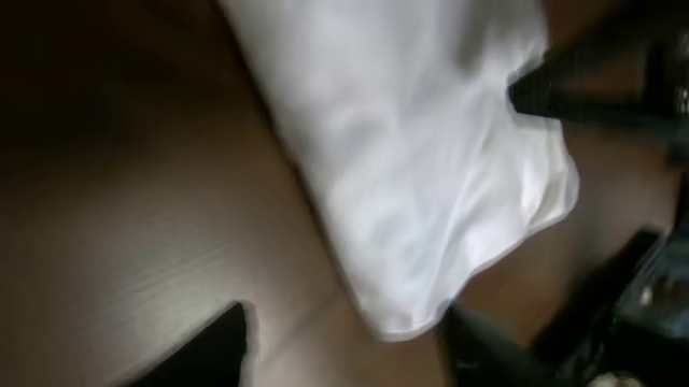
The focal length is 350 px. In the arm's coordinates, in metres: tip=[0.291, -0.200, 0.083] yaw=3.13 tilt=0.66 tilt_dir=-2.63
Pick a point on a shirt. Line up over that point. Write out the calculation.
Shirt: pixel (432, 161)
Where the gripper would land: (238, 237)
Offset right in the image ≈ 0.127 m
Offset up in the image ≈ 0.034 m
Image right, in the arm's axes = (cos(yaw), sin(yaw)) = (cos(3.13), sin(3.13)) = (-1.000, 0.012)
Image up, in the arm's axes = (-sin(yaw), cos(yaw)) = (-0.012, -1.000)
Move = offset right · image right + offset up · image up = 0.127 · (-1.000, 0.012) + 0.034 · (-0.012, -1.000) = (-0.127, -0.032) m
New position = tip + move = (0.291, -0.200) + (-0.127, -0.032) = (0.164, -0.232) m
Distance to move = √((-0.127)² + (-0.032)²) = 0.131 m
Lined up before moving (within 0.02 m)? 0.131 ≥ 0.02, so no
